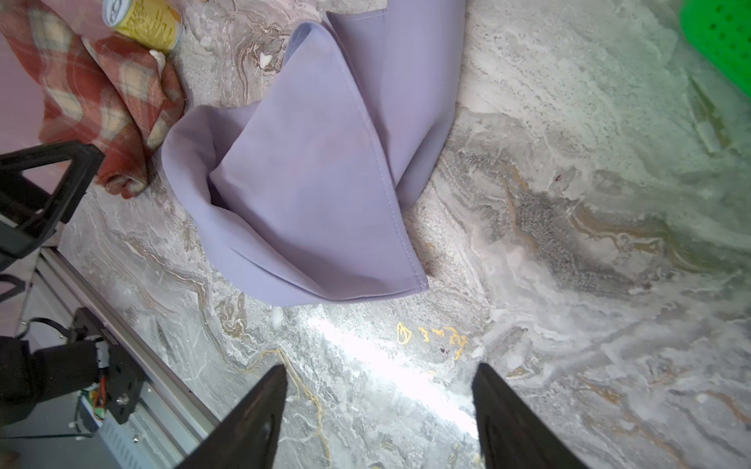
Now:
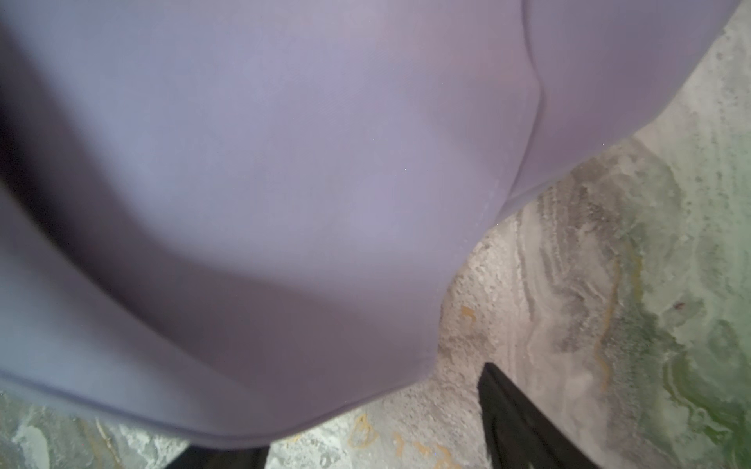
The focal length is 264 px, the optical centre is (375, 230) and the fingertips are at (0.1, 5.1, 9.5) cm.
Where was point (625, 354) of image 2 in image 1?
[537, 224]
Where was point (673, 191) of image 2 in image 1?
[513, 122]
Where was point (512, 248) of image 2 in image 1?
[437, 201]
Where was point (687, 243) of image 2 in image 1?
[540, 142]
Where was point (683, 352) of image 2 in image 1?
[580, 203]
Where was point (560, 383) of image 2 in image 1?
[503, 260]
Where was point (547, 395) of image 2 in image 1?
[498, 271]
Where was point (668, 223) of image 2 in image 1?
[520, 139]
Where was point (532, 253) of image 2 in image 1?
[448, 198]
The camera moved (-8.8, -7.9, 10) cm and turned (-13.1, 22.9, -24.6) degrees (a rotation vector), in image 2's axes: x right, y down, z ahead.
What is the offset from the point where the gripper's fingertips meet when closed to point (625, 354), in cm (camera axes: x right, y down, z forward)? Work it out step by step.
Same point in image 1: (537, 224)
Lens distortion: small
With the camera's turn undone = (537, 224) rotated by (13.1, -22.9, 24.6) degrees = (420, 208)
Parallax in x = 420 - 625 = -205 px
Pixels from centre = 420 - 375 = 45 px
Depth = (focal length · move right - pixels from centre · move ahead) / parallax = (264 · (-8.8) - 45 · 10) / (-205) = (-2323.2 - 450) / (-205) = -2773.2 / (-205) = 13.5 cm
Right of the camera ≈ 12.8 cm
Down from the camera ≈ 6.0 cm
From the fingertips = (right, down, depth) - fingertips = (12.8, 6.0, 13.5) - (0.1, 5.1, 9.5) = (12.7, 0.9, 4.0) cm
Is that point where the fingertips would close? no
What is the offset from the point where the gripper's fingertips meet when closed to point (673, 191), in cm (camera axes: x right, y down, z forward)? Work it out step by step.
Same point in image 1: (513, 122)
Lens distortion: small
With the camera's turn undone = (513, 122) rotated by (13.1, -22.9, 24.6) degrees = (447, 113)
Parallax in x = 447 - 673 = -226 px
Pixels from centre = 447 - 375 = 72 px
Depth = (focal length · move right - pixels from centre · move ahead) / parallax = (264 · (-8.8) - 72 · 10) / (-226) = (-2323.2 - 720) / (-226) = -3043.2 / (-226) = 13.5 cm
Right of the camera ≈ 15.3 cm
Down from the camera ≈ -1.8 cm
From the fingertips = (right, down, depth) - fingertips = (15.3, -1.8, 13.5) - (0.1, 5.1, 9.5) = (15.2, -6.9, 4.0) cm
Is that point where the fingertips would close? no
